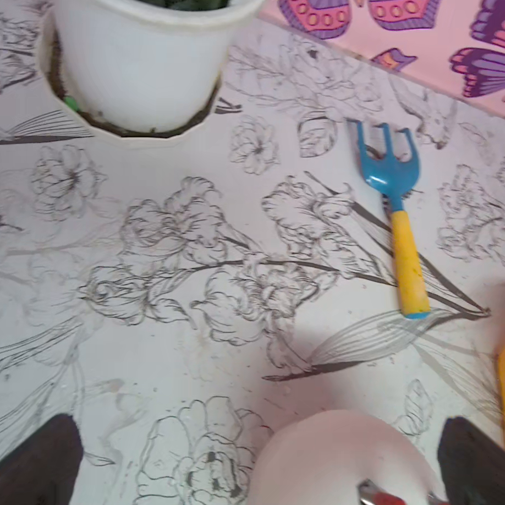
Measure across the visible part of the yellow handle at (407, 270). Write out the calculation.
Physical size ≈ 10.2 cm
Edges: (395, 211), (417, 317)
Size in the image = √((417 − 395)² + (317 − 211)²) = 108 px
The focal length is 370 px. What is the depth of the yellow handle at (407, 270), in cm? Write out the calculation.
Distance from the camera = focal length × physical size ÷ size in the image = 370 × 10.2 ÷ 108 = 34.9 cm
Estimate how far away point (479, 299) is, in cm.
40.9
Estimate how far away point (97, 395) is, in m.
0.260
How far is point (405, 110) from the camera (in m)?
0.474
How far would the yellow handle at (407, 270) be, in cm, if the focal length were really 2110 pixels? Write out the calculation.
Distance from the camera = focal length × physical size ÷ size in the image = 2110 × 10.2 ÷ 108 = 199.3 cm
